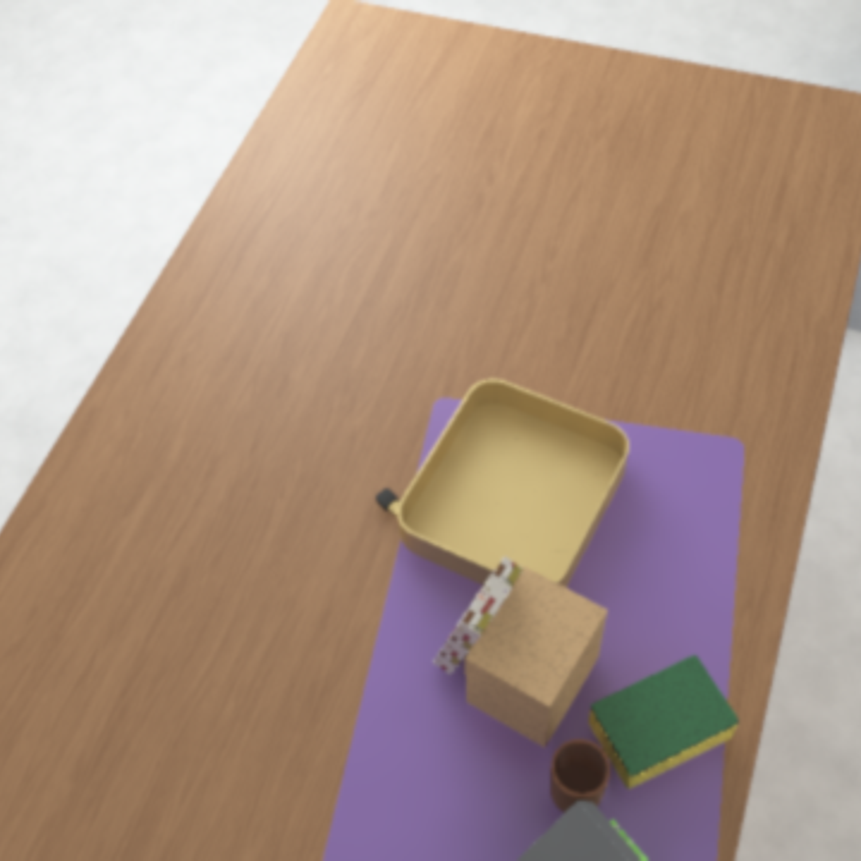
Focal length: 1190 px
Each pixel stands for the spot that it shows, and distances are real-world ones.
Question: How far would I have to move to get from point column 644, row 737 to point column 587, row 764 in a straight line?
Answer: 57 mm

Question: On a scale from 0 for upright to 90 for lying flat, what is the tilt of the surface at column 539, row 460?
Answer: 90°

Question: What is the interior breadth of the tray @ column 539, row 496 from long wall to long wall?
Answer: 172 mm

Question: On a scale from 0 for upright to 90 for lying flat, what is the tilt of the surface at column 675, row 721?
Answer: 90°

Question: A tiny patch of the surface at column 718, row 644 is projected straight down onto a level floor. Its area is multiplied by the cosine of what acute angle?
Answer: 2°

